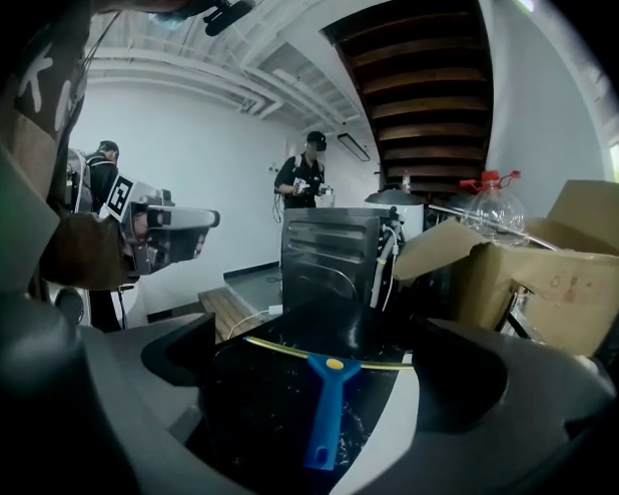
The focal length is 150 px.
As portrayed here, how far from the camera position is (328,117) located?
1.735m

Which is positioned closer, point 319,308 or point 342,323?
point 342,323

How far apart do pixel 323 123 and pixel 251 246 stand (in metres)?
2.143

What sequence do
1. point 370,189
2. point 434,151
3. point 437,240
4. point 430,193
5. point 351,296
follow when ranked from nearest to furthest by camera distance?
point 437,240 < point 351,296 < point 434,151 < point 430,193 < point 370,189

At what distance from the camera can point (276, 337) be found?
11.30 inches

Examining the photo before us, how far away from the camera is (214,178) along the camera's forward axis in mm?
1473

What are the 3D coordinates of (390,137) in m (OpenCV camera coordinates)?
(0.895, -1.205, 1.339)

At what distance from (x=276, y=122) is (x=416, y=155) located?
6.498ft

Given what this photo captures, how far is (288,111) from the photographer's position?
1.917 metres

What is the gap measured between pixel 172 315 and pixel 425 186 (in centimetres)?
339.5

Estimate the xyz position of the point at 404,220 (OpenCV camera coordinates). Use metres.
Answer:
(0.545, -0.151, 0.786)

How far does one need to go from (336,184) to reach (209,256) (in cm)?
262.2

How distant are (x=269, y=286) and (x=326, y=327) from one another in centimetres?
153.1

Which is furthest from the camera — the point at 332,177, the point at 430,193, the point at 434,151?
the point at 332,177

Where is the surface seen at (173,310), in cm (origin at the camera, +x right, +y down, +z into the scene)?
(-150.7, 70.8, 128.1)

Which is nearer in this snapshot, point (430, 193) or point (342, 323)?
point (342, 323)

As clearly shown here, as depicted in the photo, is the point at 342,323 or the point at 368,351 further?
the point at 342,323

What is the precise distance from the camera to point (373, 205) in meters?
1.158

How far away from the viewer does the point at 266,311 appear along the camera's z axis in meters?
1.242

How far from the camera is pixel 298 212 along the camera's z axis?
730mm

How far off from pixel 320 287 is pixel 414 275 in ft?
1.467

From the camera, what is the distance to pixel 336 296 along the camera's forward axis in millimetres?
484

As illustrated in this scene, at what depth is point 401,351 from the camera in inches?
9.77
